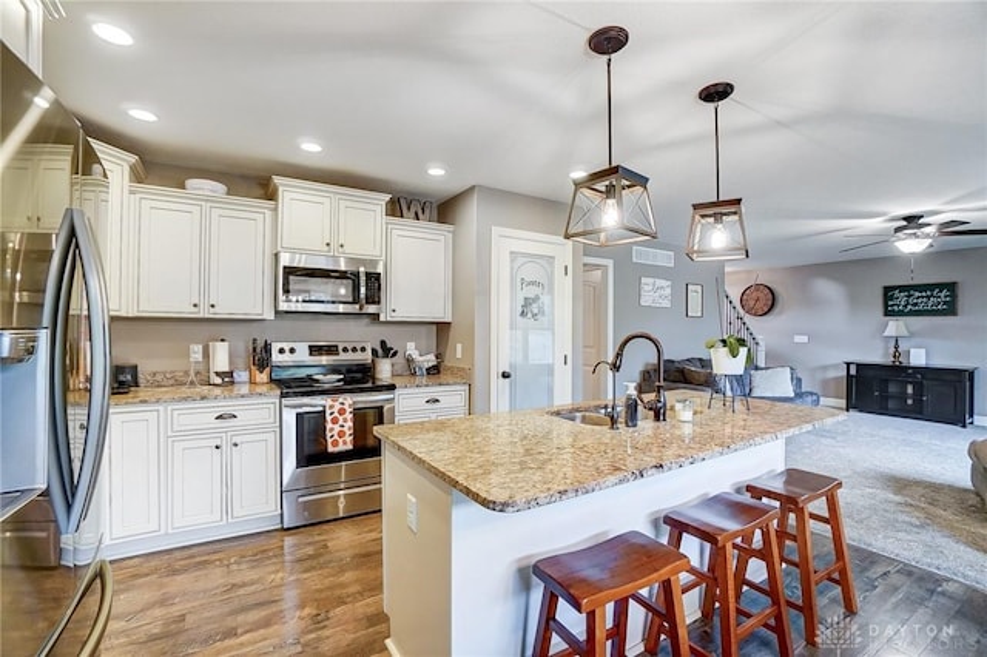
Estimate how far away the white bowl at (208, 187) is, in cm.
314.5
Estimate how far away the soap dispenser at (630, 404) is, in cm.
205.9
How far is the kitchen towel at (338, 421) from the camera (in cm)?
311.7
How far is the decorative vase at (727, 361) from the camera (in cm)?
232.6
